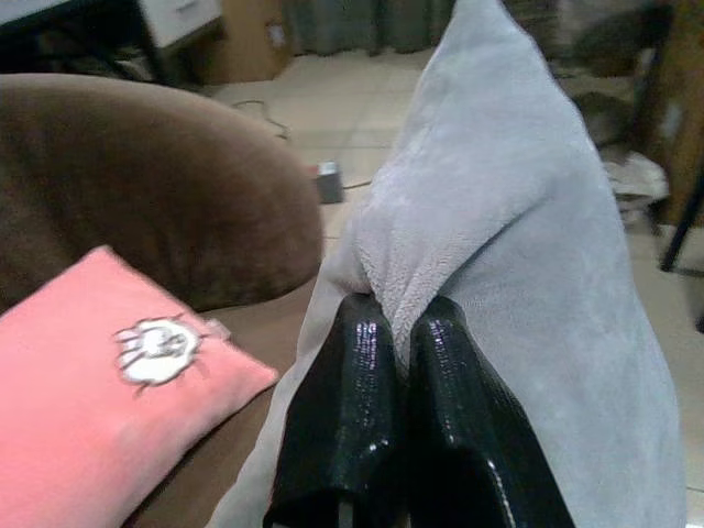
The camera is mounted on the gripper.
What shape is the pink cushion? Roughly square or rectangular
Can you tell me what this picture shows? A gripper with shiny black fingers is pinching a soft grey pillow above a brown sofa that has a pink cushion on it, with a tiled room behind.
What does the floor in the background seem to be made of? The floor seems to be made of pale, glossy tiles.
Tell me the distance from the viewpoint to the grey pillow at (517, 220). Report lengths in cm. 10.9 centimeters
